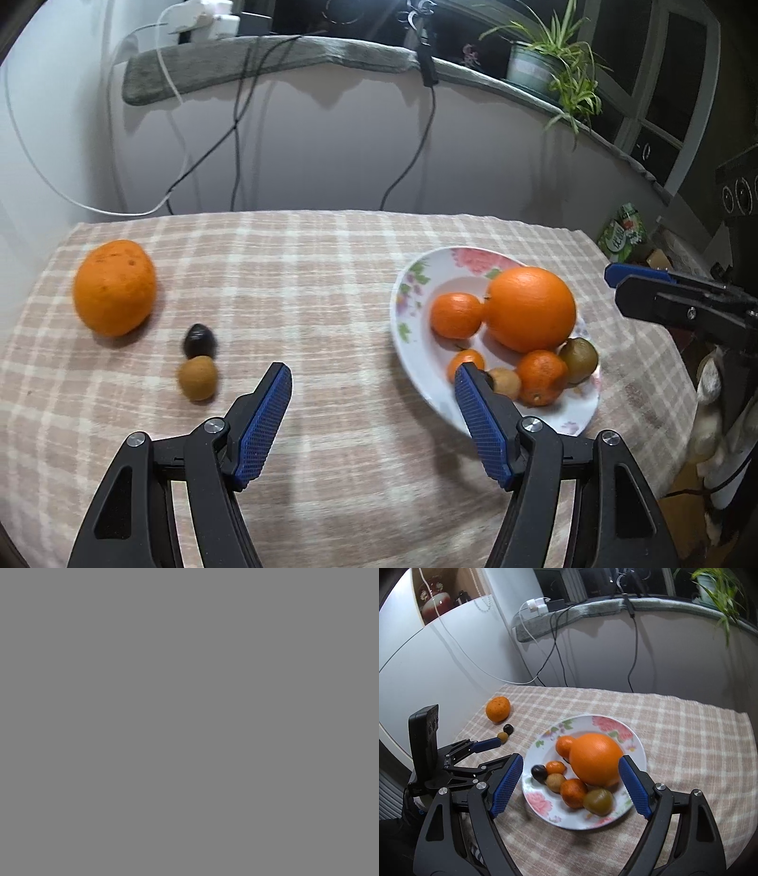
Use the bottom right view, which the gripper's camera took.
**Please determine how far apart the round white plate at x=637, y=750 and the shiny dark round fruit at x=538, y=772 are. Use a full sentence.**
The 3D distance between the round white plate at x=637, y=750 and the shiny dark round fruit at x=538, y=772 comes to 137 mm.

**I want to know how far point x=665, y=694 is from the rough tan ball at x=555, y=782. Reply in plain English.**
Straight-line distance, point x=665, y=694 to the rough tan ball at x=555, y=782: 431 mm.

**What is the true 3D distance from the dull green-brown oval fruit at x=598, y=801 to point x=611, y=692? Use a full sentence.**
The actual distance between the dull green-brown oval fruit at x=598, y=801 and point x=611, y=692 is close to 245 mm.

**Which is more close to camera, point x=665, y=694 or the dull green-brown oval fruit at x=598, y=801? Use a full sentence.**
Between point x=665, y=694 and the dull green-brown oval fruit at x=598, y=801, the one that comes first in depth is the dull green-brown oval fruit at x=598, y=801.

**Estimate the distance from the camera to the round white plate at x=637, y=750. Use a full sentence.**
The camera's distance to the round white plate at x=637, y=750 comes out to 177 mm.

